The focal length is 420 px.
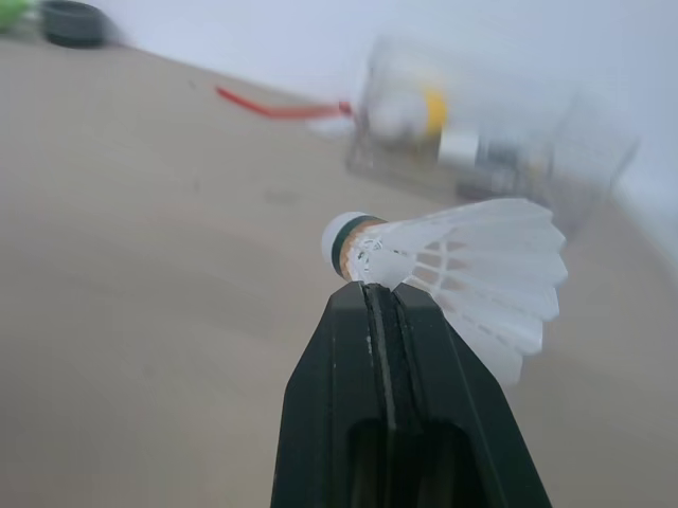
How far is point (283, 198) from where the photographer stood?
0.335 meters

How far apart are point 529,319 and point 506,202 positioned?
3.6cm

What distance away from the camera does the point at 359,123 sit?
424mm

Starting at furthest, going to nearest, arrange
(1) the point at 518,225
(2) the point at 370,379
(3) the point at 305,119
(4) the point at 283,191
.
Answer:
1. (3) the point at 305,119
2. (4) the point at 283,191
3. (1) the point at 518,225
4. (2) the point at 370,379

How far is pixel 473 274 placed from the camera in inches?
4.89

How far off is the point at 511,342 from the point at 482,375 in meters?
0.067

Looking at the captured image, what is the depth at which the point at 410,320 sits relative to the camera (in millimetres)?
74

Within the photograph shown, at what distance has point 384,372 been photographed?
0.064 meters

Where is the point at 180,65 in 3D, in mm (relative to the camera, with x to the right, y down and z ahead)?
(-201, -240, 522)

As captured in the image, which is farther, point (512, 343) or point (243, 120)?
point (243, 120)

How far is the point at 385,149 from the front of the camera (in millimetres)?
426

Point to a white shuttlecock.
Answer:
(479, 271)

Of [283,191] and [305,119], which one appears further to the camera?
[305,119]

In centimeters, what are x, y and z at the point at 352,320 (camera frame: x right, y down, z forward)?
(0.2, 1.1, 7.4)

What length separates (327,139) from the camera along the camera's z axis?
0.448m

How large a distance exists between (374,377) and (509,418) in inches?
0.81

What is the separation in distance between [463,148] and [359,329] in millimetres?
377

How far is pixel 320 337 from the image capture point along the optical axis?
7.3 cm
